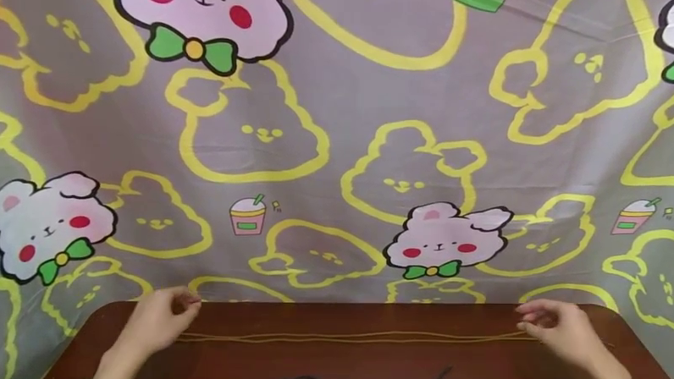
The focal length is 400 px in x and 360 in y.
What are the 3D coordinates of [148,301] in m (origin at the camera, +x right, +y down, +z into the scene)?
(-0.254, 0.169, 0.537)

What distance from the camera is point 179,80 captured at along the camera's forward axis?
51.1cm

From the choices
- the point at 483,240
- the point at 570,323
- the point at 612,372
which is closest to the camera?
the point at 612,372

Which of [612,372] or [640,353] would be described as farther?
[640,353]

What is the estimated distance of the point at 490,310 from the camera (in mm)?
767

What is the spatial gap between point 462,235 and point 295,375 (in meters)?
0.356

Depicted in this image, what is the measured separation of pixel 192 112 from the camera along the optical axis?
1.738 feet

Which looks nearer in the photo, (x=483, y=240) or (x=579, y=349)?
(x=579, y=349)

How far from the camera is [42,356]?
61.5 centimetres

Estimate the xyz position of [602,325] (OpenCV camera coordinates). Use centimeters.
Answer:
(49.1, 27.9, 69.7)

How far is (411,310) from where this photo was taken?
769 mm

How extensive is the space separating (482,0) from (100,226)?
0.660 m

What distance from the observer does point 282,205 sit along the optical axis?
0.624 m

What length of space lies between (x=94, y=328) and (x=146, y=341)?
303 millimetres

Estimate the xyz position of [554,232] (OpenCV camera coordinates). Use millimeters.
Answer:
(346, 77, 618)

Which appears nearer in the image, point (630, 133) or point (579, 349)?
point (579, 349)

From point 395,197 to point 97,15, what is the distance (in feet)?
1.393

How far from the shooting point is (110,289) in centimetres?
74.8

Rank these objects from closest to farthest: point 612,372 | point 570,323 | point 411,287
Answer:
point 612,372 → point 570,323 → point 411,287

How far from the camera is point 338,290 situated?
73.7 cm

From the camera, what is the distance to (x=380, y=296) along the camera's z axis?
2.440 feet

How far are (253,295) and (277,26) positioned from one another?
525mm

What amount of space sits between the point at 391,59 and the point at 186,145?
0.293m
